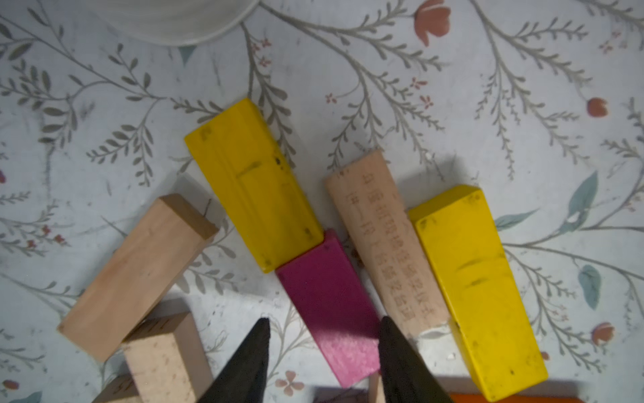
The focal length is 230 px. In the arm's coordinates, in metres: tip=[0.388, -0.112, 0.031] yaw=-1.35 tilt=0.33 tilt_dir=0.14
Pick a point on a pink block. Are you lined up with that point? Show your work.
Pink block: pixel (320, 281)
Going straight down, the gripper lands at: (322, 325)
Error right in the image ≈ -0.001 m
Error up in the image ≈ 0.020 m
Image right, in the arm's axes = (cos(yaw), sin(yaw)) = (cos(-1.35), sin(-1.35)) = (0.219, -0.976)
Image up, in the arm's axes = (-sin(yaw), cos(yaw)) = (0.976, 0.219)
Move = error right × image right + error up × image up = -0.001 × (0.219, -0.976) + 0.020 × (0.976, 0.219) = (0.019, 0.005) m
New position = tip + move = (0.388, -0.112) + (0.019, 0.005) = (0.407, -0.107) m
Length of the move = √(0.019² + 0.005²) = 0.01965 m
Lined up (within 0.02 m)? 0.01965 < 0.02, so yes
